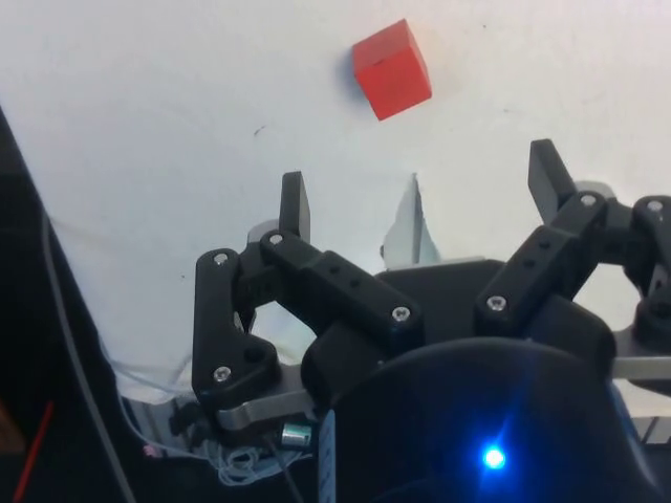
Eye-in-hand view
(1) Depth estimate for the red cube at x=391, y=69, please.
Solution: ~49.8 centimetres
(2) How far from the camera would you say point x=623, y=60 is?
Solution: ~54.6 centimetres
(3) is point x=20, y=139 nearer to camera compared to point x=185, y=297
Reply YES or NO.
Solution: YES
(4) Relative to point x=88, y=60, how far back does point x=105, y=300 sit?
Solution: ~19.7 centimetres
